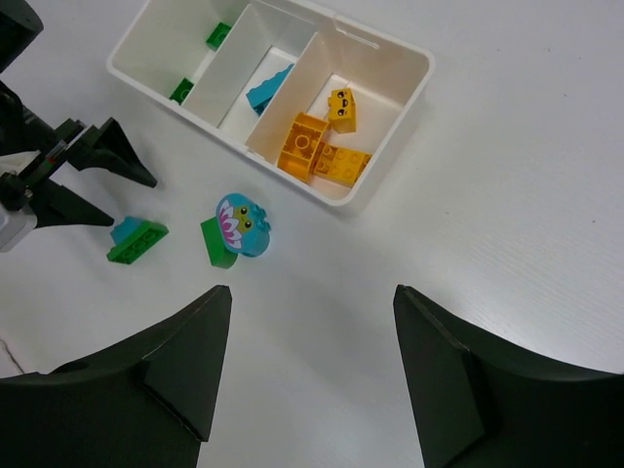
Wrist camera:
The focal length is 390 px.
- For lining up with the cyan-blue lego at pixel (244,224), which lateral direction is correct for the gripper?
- left
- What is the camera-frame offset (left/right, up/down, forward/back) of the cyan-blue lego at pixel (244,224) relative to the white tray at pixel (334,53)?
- 89 mm left; 168 mm down; 7 mm forward
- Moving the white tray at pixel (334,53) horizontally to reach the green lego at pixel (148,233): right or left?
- left
